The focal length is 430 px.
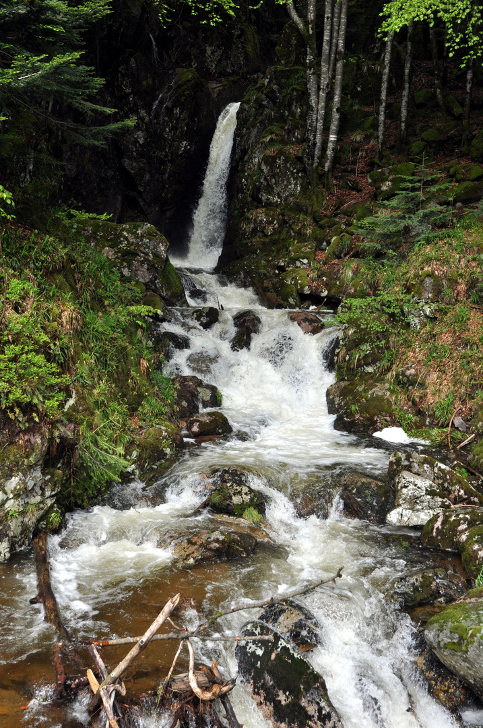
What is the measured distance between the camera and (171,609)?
8.86 feet

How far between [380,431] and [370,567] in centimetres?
381

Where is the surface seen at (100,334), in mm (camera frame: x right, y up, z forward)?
(-2260, 468, 6828)

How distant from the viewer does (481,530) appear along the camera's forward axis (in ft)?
15.6

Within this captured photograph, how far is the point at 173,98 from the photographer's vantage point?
58.1 ft

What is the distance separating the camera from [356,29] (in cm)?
1984

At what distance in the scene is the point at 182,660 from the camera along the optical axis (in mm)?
3416

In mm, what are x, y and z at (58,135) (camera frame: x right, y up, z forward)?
(-5482, 6842, 12789)

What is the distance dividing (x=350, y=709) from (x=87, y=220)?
39.3ft

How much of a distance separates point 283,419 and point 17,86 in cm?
715

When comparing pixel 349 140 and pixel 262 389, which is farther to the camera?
pixel 349 140

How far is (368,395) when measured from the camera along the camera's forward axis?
28.3ft

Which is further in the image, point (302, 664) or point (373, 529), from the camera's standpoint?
point (373, 529)

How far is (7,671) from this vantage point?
10.5ft

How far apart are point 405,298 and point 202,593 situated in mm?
7248

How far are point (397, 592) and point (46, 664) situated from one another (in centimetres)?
315

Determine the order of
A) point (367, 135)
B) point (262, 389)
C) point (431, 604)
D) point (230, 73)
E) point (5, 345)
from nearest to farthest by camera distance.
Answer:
point (431, 604)
point (5, 345)
point (262, 389)
point (367, 135)
point (230, 73)

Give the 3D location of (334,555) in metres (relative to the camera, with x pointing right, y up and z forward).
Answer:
(1.08, -2.22, 4.97)

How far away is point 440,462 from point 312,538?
2.38 m

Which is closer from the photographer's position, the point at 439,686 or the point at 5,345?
the point at 439,686

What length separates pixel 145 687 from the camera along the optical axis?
3064 mm

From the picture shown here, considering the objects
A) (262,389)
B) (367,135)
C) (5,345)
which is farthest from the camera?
(367,135)

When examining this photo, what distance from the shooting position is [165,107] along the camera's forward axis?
1772 centimetres
